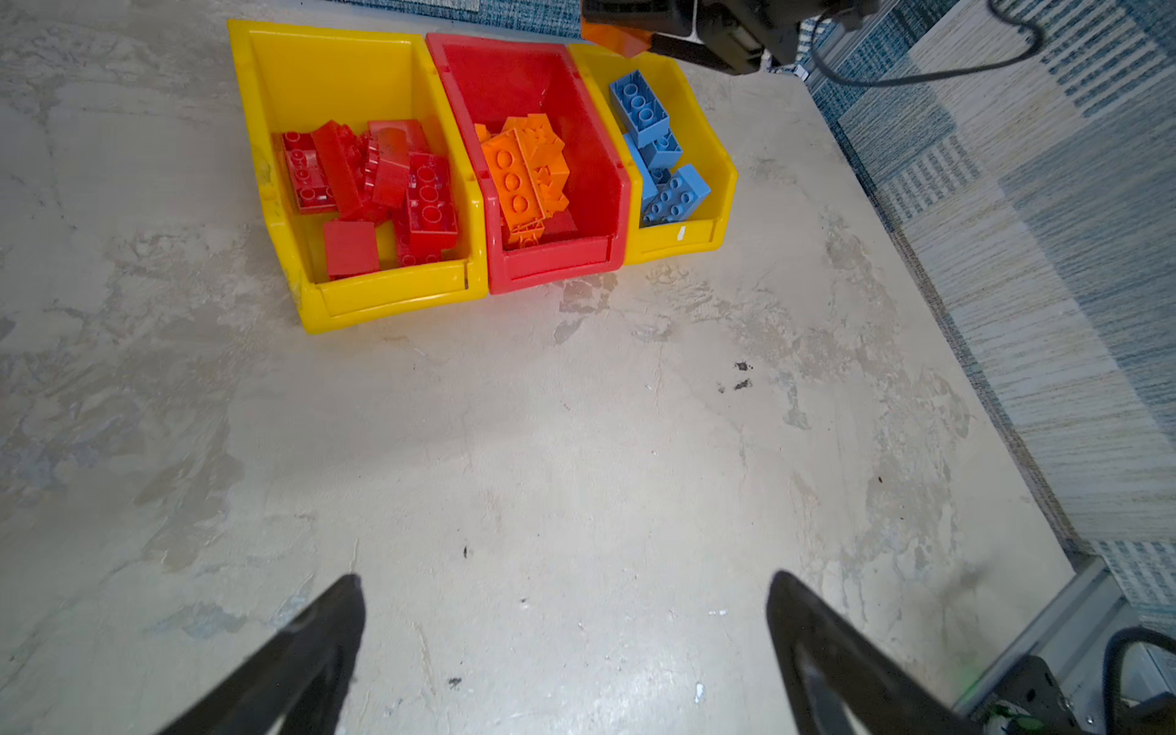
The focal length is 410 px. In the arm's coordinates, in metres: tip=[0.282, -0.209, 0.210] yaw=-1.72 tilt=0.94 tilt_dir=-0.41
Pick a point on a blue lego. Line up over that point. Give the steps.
Blue lego: pixel (639, 108)
Where the gripper would land: (465, 568)
Error right in the image ≈ 0.112 m
Error up in the image ≈ 0.359 m
Image right, in the arm's axes = (cos(yaw), sin(yaw)) = (cos(-1.72), sin(-1.72)) = (-0.149, -0.989)
Image up, in the arm's axes = (-sin(yaw), cos(yaw)) = (0.989, -0.149)
Move = error right × image right + error up × image up = 0.112 × (-0.149, -0.989) + 0.359 × (0.989, -0.149) = (0.338, -0.164) m
Goal = tip + move = (0.282, -0.209) + (0.338, -0.164) = (0.620, -0.373) m
Distance to move = √(0.338² + (-0.164)²) = 0.376 m
Lined up before moving (within 0.02 m)? 0.376 ≥ 0.02, so no
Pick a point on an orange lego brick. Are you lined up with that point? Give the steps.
Orange lego brick: pixel (520, 205)
Where the gripper would land: (465, 568)
Error right in the image ≈ 0.012 m
Error up in the image ≈ 0.241 m
Image right, in the arm's axes = (cos(yaw), sin(yaw)) = (cos(-1.72), sin(-1.72)) = (-0.149, -0.989)
Image up, in the arm's axes = (-sin(yaw), cos(yaw)) = (0.989, -0.149)
Move = error right × image right + error up × image up = 0.012 × (-0.149, -0.989) + 0.241 × (0.989, -0.149) = (0.237, -0.048) m
Goal = tip + move = (0.282, -0.209) + (0.237, -0.048) = (0.519, -0.257) m
Distance to move = √(0.237² + (-0.048)²) = 0.242 m
Lined up (within 0.02 m)? 0.242 ≥ 0.02, so no
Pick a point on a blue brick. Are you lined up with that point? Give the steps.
Blue brick: pixel (663, 151)
Where the gripper would land: (465, 568)
Error right in the image ≈ 0.142 m
Error up in the image ≈ 0.332 m
Image right, in the arm's axes = (cos(yaw), sin(yaw)) = (cos(-1.72), sin(-1.72)) = (-0.149, -0.989)
Image up, in the arm's axes = (-sin(yaw), cos(yaw)) = (0.989, -0.149)
Move = error right × image right + error up × image up = 0.142 × (-0.149, -0.989) + 0.332 × (0.989, -0.149) = (0.307, -0.190) m
Goal = tip + move = (0.282, -0.209) + (0.307, -0.190) = (0.589, -0.399) m
Distance to move = √(0.307² + (-0.190)²) = 0.361 m
Lined up (within 0.02 m)? 0.361 ≥ 0.02, so no
